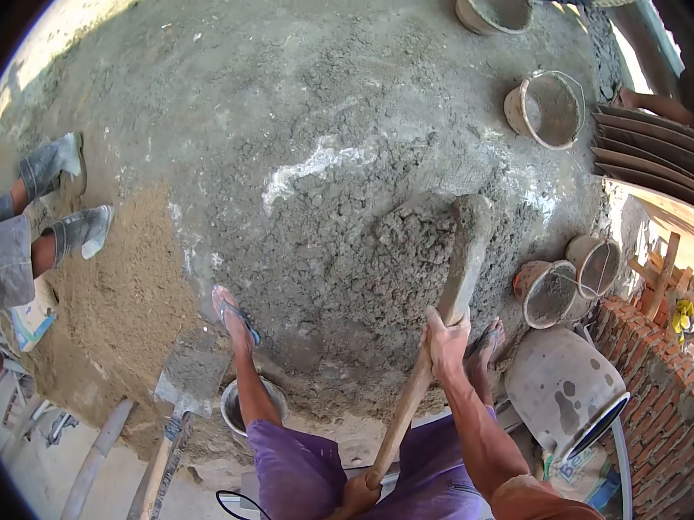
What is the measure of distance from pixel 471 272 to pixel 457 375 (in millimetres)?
180

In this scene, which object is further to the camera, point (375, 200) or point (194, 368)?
point (194, 368)

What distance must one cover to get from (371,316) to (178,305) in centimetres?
66.0

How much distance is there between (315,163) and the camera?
0.628m

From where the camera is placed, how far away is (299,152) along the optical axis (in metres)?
0.609

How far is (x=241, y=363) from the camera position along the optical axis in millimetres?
712

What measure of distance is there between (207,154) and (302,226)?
36.9cm

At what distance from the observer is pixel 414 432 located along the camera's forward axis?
0.590 meters

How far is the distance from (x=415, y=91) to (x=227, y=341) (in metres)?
0.991

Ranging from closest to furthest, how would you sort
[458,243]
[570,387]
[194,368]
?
[458,243]
[570,387]
[194,368]

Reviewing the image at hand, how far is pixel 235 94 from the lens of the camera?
60.2cm

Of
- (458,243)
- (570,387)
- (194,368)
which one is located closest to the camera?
(458,243)

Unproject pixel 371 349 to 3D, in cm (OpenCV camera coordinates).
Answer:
(8.2, 30.6, 88.1)

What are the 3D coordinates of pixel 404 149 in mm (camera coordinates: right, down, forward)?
(149, -293, 650)

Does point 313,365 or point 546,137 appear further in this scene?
point 313,365

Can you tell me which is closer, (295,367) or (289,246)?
(289,246)

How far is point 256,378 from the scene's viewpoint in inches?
27.43

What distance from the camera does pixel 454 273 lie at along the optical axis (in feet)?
1.475

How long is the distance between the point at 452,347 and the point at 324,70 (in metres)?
0.720

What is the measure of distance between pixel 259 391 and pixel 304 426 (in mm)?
423

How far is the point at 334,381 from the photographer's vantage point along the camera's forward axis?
96.6 centimetres

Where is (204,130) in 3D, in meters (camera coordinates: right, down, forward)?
(-0.421, -0.381, 0.636)

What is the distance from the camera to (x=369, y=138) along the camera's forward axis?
64.2 centimetres
